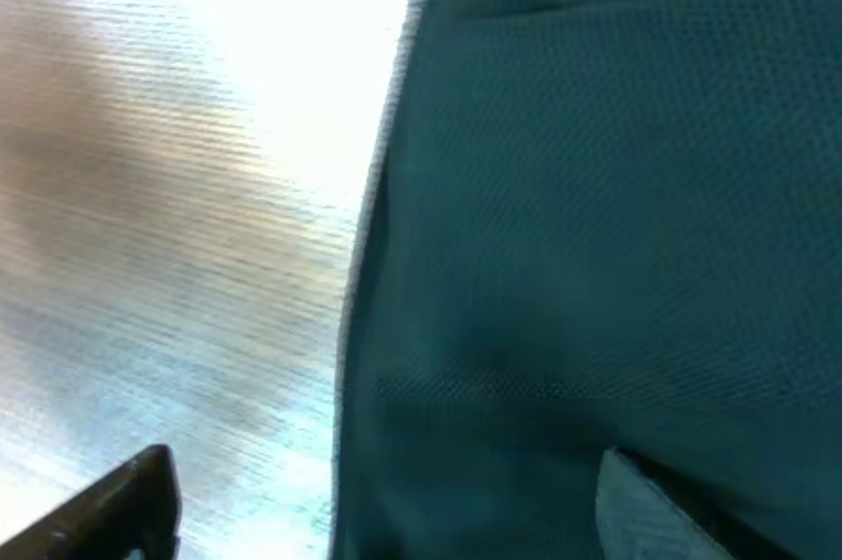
**lateral delta fingertips to the black fabric at pixel (685,271)
I need it in mm. A rough figure will do.**
45 mm to the right

**Find the gripper-frame vertical offset from the pointing axis to the black fabric at pixel (685,271). I need it in mm. A rough figure will do.**
29 mm up

**In the direction the gripper is pointing, how far off is the black fabric at pixel (685,271)? I need it in mm. A rough figure will do.**
15 mm

